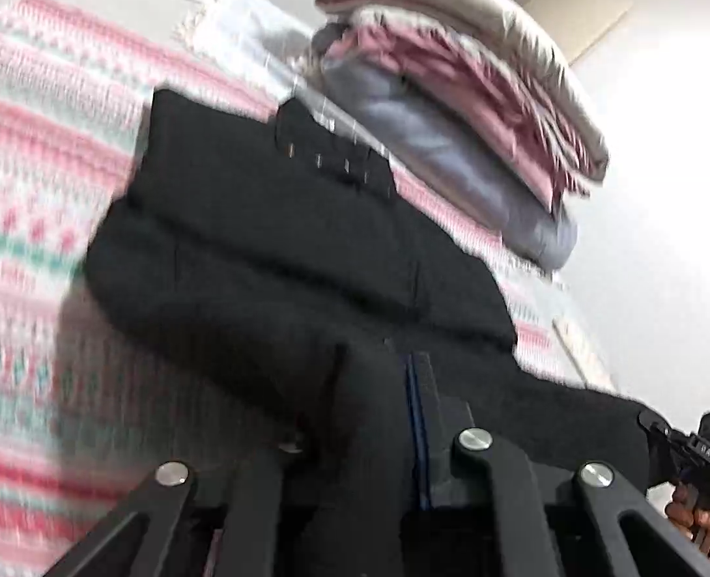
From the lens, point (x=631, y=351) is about 142.4 cm away.
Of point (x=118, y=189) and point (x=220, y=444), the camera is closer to point (x=220, y=444).
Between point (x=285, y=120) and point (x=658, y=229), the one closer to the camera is point (x=285, y=120).
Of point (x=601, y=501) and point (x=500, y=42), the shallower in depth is point (x=601, y=501).
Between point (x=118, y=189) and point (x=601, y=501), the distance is 39.1 cm.
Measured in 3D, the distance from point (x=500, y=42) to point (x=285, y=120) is 53.2 cm.
